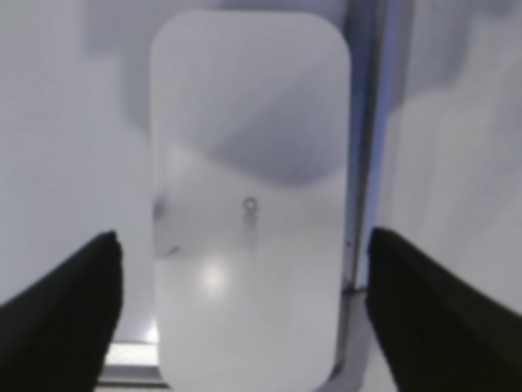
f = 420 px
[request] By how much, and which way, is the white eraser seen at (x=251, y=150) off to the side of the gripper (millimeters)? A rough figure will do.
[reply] 3 mm to the right.
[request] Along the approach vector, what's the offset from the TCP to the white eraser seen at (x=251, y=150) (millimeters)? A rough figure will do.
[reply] About 25 mm.
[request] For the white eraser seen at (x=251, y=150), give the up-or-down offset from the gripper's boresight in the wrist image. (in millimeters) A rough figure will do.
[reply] 23 mm up.
